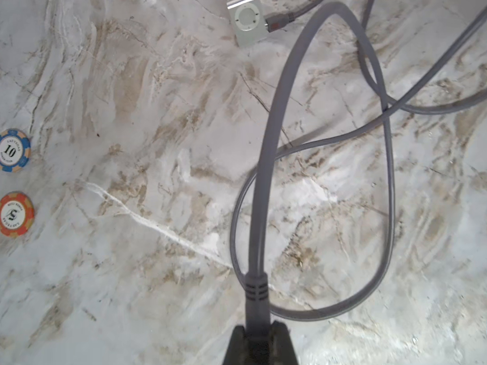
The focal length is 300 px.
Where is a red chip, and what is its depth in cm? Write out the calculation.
Pixel: (13, 215)
Endpoints: (4, 234), (24, 194)
Apparent size = sqrt((24 - 4)^2 + (234 - 194)^2) = 45 px
Real size: about 4.1 cm
Distance from the camera = focal length * real size / apparent size = 300 * 4.1 / 45 = 27.3 cm
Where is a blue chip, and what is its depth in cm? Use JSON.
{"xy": [10, 155], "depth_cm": 30.0}
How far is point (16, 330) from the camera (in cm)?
28.4
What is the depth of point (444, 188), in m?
0.261
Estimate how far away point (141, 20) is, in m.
0.301
